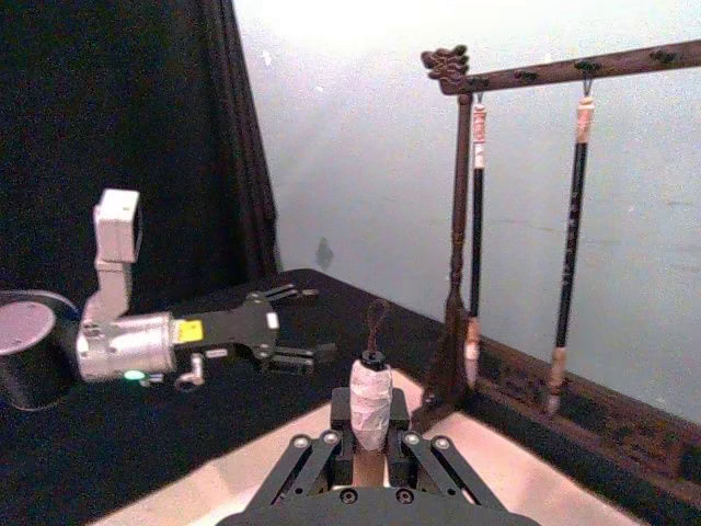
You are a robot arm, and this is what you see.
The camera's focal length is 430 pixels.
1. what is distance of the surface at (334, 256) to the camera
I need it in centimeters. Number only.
90.1
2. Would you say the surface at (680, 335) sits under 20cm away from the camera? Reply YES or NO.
NO
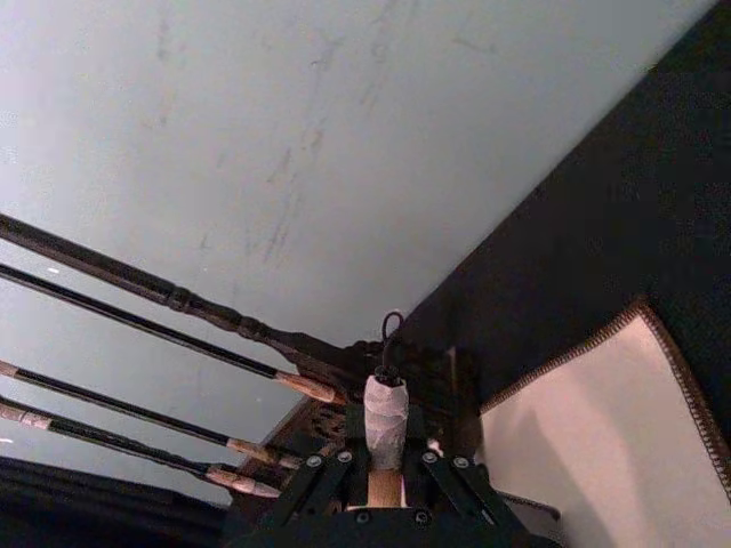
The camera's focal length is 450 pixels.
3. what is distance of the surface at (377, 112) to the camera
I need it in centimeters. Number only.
32.9
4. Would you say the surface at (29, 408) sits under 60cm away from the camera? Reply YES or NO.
YES
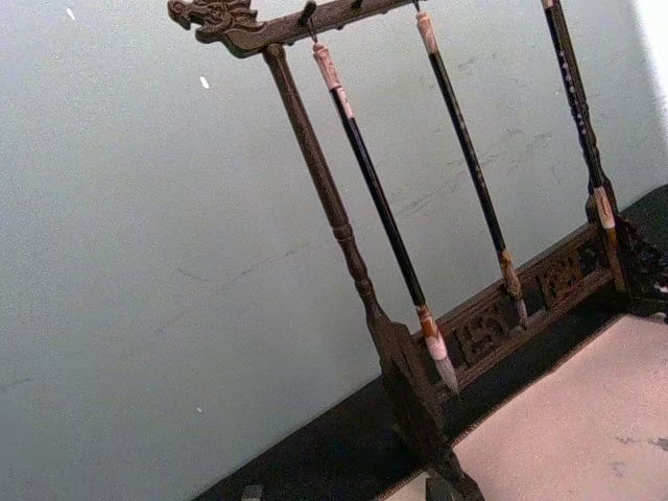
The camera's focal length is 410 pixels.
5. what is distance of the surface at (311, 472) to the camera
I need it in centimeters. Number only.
38.0
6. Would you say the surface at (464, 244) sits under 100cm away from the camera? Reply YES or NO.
YES
